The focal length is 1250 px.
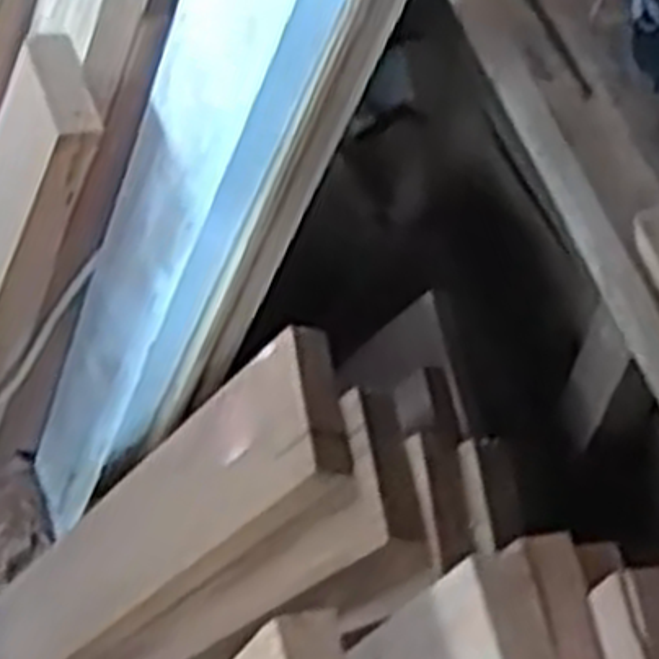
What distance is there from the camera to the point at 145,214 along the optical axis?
1.005 metres

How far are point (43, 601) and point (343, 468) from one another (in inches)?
19.22

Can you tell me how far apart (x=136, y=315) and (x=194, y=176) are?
19.5cm

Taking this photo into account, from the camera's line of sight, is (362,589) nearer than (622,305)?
No

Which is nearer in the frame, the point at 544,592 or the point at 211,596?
the point at 544,592

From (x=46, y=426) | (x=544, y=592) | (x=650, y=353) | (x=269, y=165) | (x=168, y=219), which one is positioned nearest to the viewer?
(x=544, y=592)

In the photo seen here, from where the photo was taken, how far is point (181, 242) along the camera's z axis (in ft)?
3.167

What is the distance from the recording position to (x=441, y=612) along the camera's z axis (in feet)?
2.294

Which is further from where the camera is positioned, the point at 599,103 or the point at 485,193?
the point at 485,193

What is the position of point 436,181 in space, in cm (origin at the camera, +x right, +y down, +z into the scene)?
(10.3, -14.2, 121.3)

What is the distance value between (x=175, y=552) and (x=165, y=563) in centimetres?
1.8

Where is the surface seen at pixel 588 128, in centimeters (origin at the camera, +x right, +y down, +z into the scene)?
(16.6, -12.9, 80.8)

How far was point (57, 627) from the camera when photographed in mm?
1196

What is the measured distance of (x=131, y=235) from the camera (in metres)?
1.044

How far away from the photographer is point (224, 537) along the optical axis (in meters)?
0.994

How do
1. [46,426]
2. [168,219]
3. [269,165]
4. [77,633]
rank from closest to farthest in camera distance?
[269,165]
[168,219]
[77,633]
[46,426]

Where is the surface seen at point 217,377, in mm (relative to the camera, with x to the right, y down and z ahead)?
(-89, 38, 991)

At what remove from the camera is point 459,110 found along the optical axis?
122.0 cm

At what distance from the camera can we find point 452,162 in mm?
1211

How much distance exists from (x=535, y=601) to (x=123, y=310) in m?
0.536

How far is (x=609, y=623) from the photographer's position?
0.678m

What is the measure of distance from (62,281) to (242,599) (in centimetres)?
34.8

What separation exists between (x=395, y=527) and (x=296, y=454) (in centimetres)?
8.6
